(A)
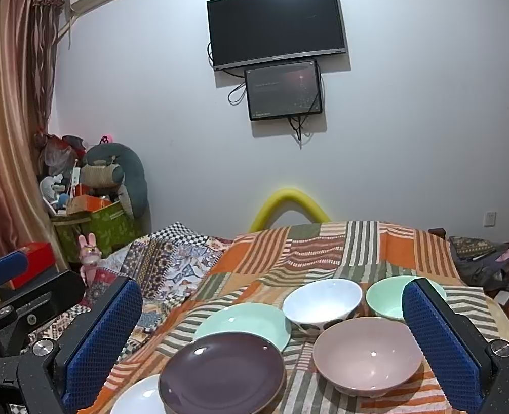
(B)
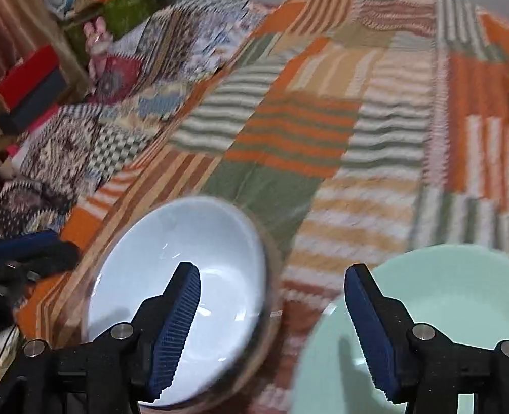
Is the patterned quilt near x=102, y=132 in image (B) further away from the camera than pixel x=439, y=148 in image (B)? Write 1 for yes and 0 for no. 1
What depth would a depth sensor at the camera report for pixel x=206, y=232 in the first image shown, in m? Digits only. 2.0
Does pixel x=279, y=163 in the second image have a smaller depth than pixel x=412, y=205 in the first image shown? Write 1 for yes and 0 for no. 1
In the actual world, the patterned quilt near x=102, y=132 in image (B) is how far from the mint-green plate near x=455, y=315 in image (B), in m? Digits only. 0.7
